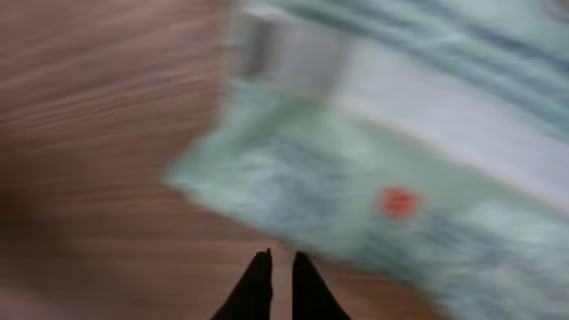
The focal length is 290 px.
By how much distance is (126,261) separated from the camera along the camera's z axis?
13.5 cm

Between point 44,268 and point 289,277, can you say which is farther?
point 44,268

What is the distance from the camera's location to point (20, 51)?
0.094 metres

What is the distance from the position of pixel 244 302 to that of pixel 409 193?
0.166ft

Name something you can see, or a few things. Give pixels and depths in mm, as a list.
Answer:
- small pale green packet (382, 186): 79 mm

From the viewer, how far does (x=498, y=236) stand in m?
0.076

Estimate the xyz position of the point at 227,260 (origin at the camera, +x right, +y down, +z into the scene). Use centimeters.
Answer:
(-2.1, 4.0, 11.3)

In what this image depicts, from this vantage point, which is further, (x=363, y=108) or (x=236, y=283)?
(x=236, y=283)

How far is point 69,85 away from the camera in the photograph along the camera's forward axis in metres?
0.095

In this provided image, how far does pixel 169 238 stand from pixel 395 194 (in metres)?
0.089

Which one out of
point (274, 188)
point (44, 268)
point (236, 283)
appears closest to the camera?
point (274, 188)

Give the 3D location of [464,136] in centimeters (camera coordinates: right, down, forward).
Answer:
(4.3, -0.5, 6.7)

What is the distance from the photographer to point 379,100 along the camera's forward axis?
2.72 inches

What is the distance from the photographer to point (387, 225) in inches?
3.33

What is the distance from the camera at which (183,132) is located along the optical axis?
0.091 meters

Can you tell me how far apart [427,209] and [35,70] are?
13.2cm

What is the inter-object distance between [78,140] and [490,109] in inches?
5.08

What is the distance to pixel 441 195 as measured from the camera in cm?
7.5
